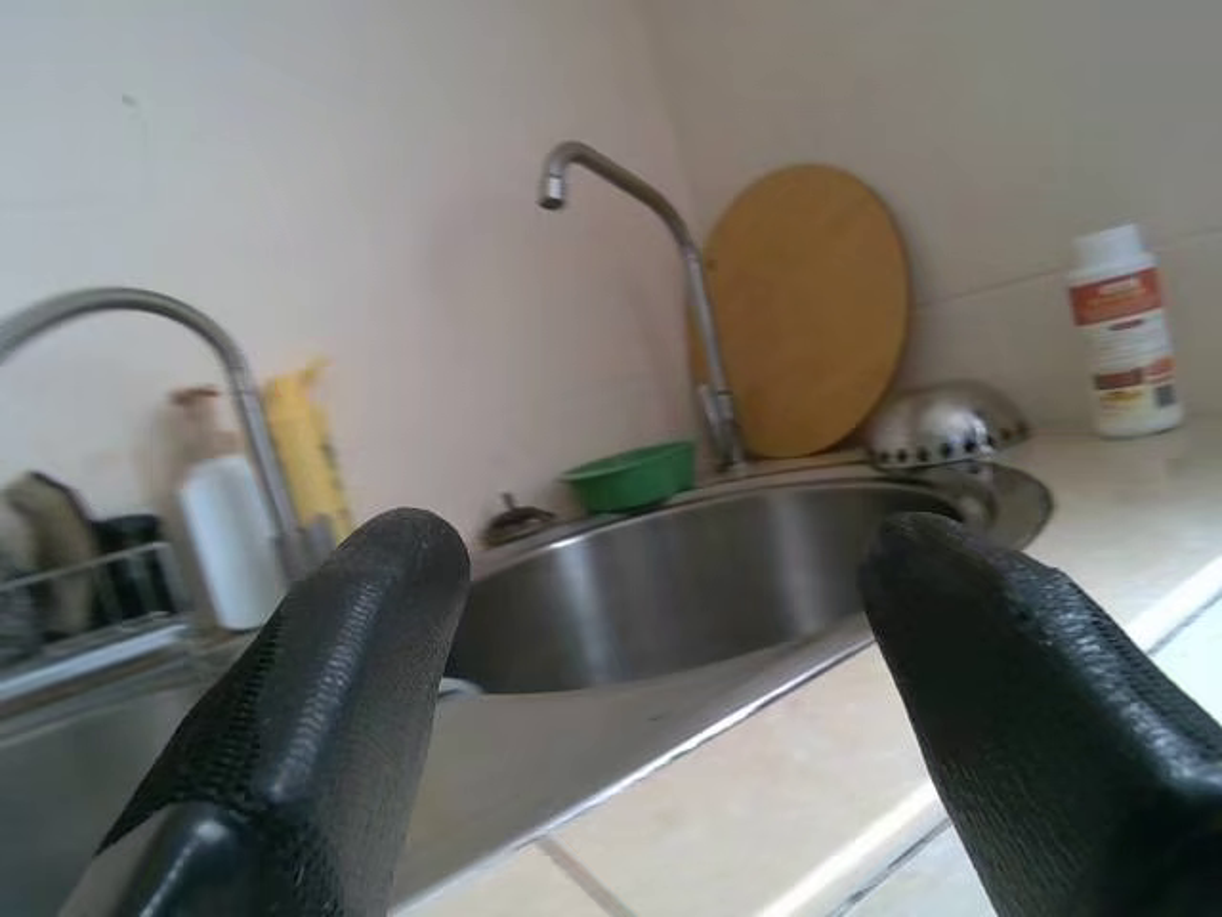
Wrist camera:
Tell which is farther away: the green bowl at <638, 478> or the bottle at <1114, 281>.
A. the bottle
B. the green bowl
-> B
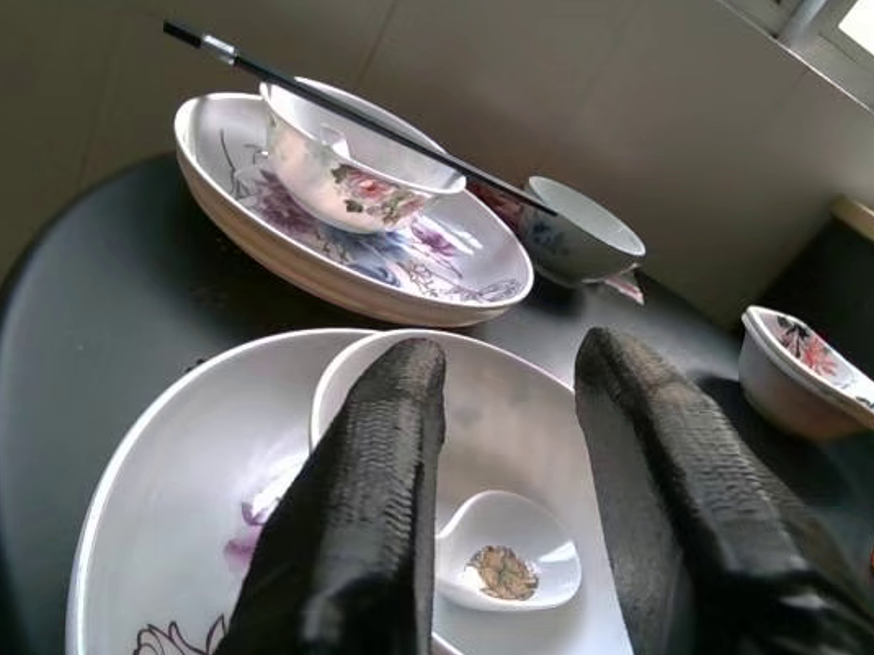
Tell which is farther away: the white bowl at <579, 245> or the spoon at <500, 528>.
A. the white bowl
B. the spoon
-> A
